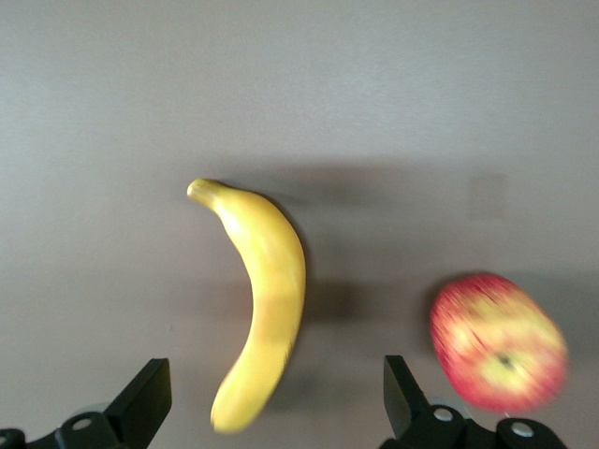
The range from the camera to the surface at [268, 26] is 22.6 cm.
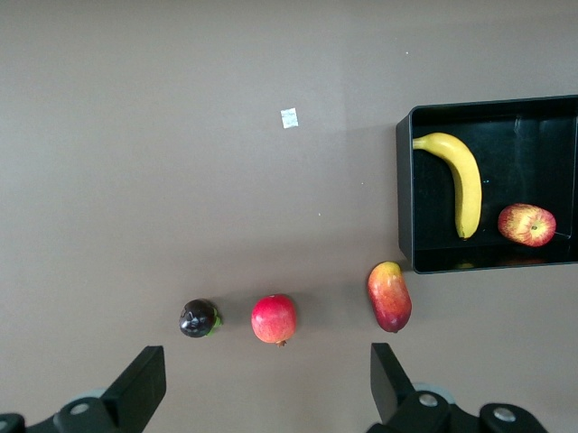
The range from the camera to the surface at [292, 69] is 56.6 cm.
